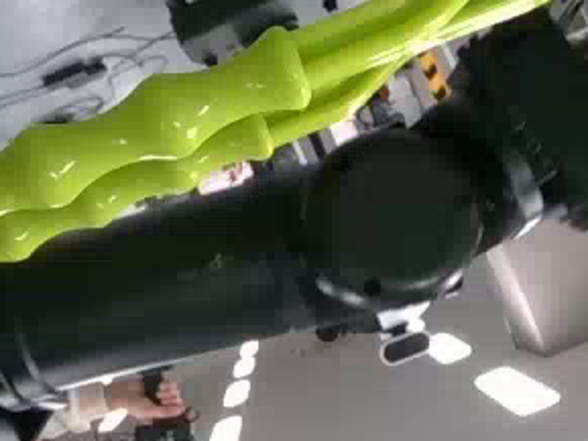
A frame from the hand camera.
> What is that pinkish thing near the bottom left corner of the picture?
It looks like part of a person's hand.
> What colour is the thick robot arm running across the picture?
The robot arm is black.
> Which is farther out, the spot at (436,7) or the spot at (88,253)?
The spot at (88,253)
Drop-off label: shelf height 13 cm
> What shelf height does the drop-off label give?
The label gives a shelf height of 13 cm.
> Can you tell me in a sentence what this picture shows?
It shows a close-up of shiny green wavy handles beside a thick black robot arm, with a cluttered room and bright ceiling lights in the background.
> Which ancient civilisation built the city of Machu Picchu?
Machu Picchu was built by the Inca.
> What is the distance between the camera and the point at (139,151)?
About 0.144 metres
